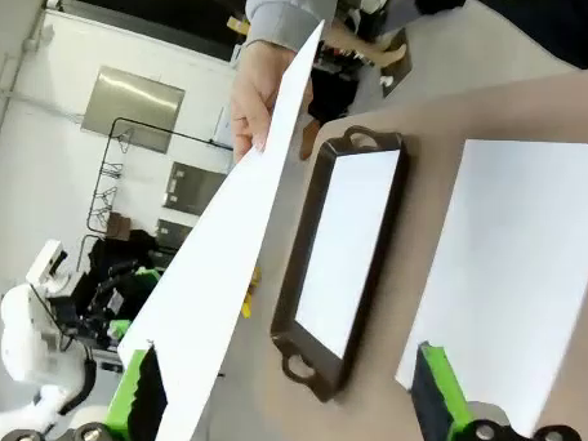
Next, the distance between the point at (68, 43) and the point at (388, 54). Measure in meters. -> A straight line from the point at (68, 43) to the point at (388, 54) would be 2.99 m long.
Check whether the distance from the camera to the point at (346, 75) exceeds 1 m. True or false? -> true
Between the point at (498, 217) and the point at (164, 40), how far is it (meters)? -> Between the point at (164, 40) and the point at (498, 217), the distance is 4.15 m.
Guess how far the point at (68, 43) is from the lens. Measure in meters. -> The z-distance from the camera to the point at (68, 43) is 3.71 m.
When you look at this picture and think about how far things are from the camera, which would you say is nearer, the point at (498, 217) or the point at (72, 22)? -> Of the two, the point at (498, 217) and the point at (72, 22), the one nearest the camera is the point at (498, 217).
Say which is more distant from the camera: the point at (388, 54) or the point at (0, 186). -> Comparing how far the point at (388, 54) and the point at (0, 186) are from the camera, the farther is the point at (0, 186).
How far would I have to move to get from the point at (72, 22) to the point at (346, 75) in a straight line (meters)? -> Measured in 3D, the distance from the point at (72, 22) to the point at (346, 75) is 2.65 m.
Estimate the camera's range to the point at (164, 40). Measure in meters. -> In camera coordinates, the point at (164, 40) has a depth of 3.97 m.
